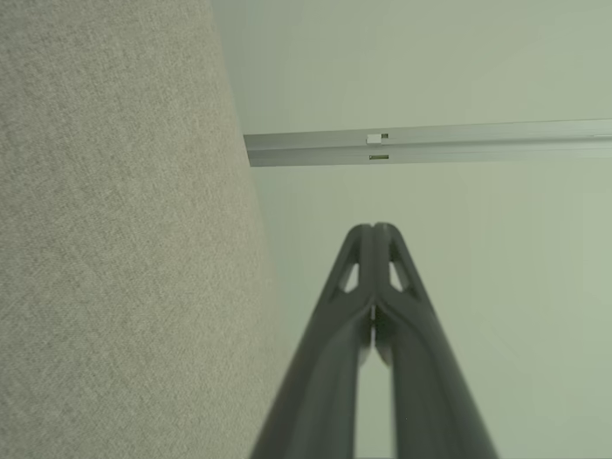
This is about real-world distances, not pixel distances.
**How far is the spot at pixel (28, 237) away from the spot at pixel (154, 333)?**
3.8 in

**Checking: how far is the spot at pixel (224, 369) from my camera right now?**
13.3 in

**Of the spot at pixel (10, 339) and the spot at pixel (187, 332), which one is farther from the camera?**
the spot at pixel (187, 332)

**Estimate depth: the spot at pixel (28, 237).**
6.7 in

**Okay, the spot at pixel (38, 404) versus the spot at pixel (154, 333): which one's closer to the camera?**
the spot at pixel (38, 404)

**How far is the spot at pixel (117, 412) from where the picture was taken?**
8.5 in

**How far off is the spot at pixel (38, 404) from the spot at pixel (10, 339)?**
1.2 in

